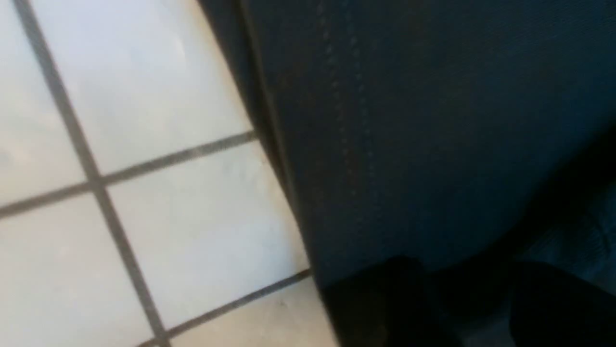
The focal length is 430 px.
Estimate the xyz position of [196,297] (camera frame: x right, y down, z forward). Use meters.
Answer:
(-0.026, 0.027, 0.099)

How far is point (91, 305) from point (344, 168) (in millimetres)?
62

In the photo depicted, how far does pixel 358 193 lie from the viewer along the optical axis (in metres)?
0.108

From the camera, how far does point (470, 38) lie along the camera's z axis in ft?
0.355

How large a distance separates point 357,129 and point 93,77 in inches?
2.20

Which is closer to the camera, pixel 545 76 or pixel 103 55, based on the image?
pixel 103 55

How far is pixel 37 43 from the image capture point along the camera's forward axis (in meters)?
0.073

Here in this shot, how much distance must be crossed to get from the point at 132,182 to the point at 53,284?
2.5 centimetres

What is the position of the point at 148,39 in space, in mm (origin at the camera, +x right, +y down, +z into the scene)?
(-30, -26, 80)

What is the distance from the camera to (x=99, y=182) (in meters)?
0.083

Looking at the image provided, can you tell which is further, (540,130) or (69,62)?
(540,130)

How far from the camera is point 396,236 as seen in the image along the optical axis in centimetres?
11.7

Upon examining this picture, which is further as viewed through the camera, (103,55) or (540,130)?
(540,130)

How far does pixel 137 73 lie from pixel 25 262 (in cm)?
4.1

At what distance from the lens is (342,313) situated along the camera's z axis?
0.387 feet

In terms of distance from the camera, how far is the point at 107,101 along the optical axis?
0.263ft

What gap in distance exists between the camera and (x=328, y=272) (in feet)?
0.367

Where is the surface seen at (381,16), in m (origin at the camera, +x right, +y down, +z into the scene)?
(0.016, -0.036, 0.096)

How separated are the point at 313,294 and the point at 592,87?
10.3cm

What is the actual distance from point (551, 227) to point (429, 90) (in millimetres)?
62

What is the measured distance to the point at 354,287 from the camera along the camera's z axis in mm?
117
